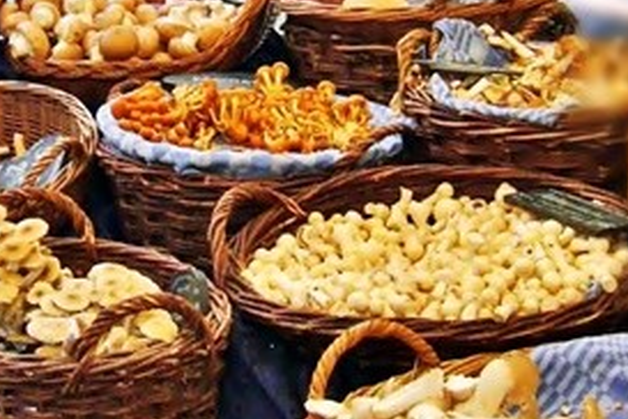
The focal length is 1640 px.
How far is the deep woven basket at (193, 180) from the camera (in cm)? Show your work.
Edges: (98, 137), (403, 148)
Actual span ≈ 33.7 cm
Apparent span = √((403 − 98)² + (148 − 137)²) = 305 px
Distance from the camera = focal length × actual span ÷ apparent span = 1640 × 33.7 ÷ 305 = 181.2 cm
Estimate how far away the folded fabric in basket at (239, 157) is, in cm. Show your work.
Edges: (96, 115), (403, 143)
Actual span ≈ 33.9 cm
Apparent span = √((403 − 96)² + (143 − 115)²) = 308 px
Distance from the camera = focal length × actual span ÷ apparent span = 1640 × 33.9 ÷ 308 = 180.5 cm
